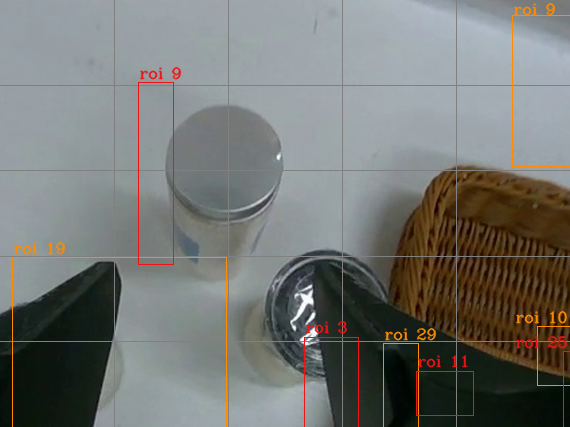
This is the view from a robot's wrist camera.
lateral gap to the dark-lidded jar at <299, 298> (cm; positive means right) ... 3.8
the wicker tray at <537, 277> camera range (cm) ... 39.2
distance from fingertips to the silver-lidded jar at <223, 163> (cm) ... 11.2
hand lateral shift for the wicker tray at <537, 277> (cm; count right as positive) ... 23.6
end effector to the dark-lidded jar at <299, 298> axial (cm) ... 4.8
